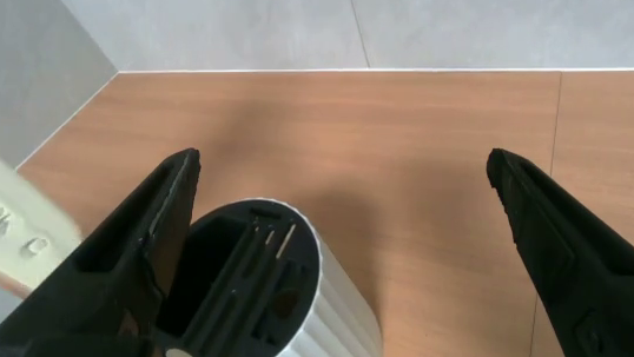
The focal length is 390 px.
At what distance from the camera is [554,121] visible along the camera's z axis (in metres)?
0.52

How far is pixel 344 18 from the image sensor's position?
673mm

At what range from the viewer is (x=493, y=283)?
414mm

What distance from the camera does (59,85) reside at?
981 mm

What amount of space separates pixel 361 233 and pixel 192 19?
620mm

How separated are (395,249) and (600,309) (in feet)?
1.32

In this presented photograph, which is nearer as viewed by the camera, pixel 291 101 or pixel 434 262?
pixel 434 262

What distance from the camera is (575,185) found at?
457 millimetres

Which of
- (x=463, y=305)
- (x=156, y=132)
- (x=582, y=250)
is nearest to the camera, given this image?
(x=582, y=250)

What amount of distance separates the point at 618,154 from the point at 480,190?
0.17m

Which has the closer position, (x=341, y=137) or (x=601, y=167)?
(x=601, y=167)

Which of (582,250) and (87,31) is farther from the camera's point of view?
(87,31)

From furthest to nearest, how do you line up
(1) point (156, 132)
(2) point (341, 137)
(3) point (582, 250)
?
(1) point (156, 132)
(2) point (341, 137)
(3) point (582, 250)

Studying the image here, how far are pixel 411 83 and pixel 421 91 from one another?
1.27 inches

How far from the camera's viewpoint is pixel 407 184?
530 millimetres

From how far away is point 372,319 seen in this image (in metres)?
0.39

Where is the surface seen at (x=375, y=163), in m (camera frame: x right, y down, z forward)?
(0.084, -0.023, 0.572)

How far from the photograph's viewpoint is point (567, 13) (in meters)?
0.52

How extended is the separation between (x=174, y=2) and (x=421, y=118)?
1.895 ft

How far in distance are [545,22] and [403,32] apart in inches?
8.25

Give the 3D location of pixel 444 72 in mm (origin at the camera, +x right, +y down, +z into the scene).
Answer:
(218, -183, 660)

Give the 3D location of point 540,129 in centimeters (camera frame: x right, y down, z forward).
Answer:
(30.1, -6.8, 52.1)

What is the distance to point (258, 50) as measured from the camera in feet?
2.68
